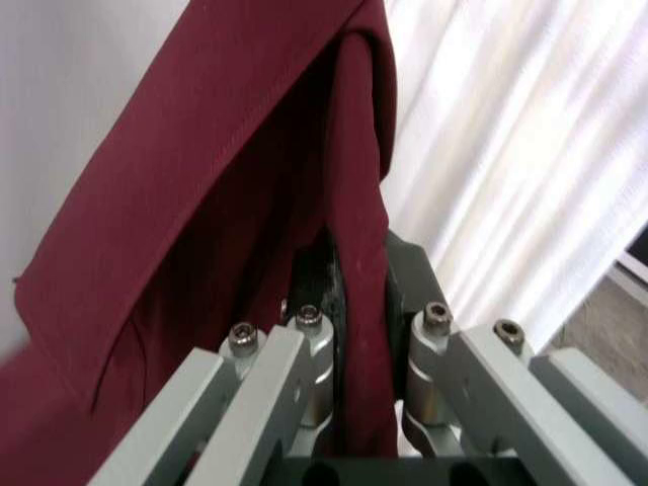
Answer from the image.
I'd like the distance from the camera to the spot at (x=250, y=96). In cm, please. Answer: Somewhere near 11.0 centimeters.
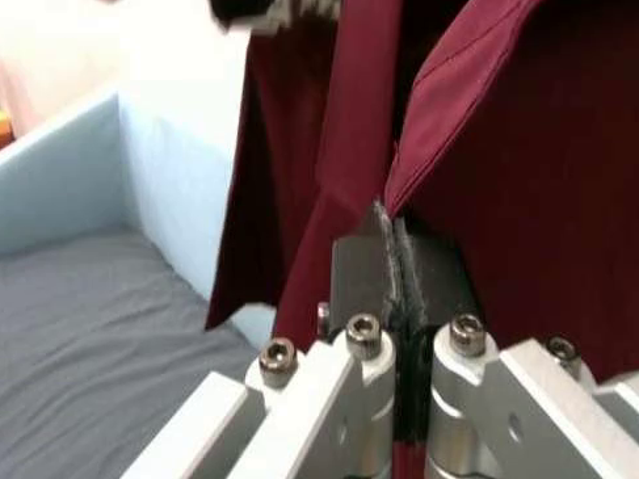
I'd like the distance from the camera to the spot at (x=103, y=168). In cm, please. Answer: Somewhere near 127.2 centimeters.
